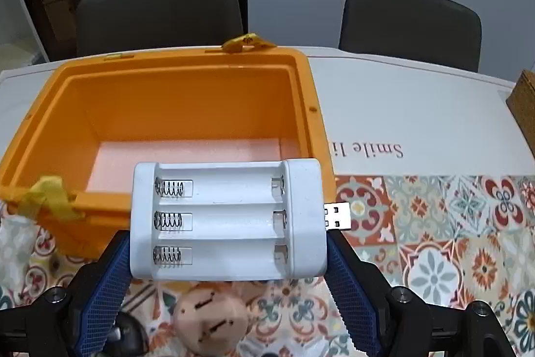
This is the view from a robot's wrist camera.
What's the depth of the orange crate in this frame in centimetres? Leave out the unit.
36.6
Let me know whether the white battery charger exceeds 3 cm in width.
yes
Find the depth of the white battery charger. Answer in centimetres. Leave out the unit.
11.2
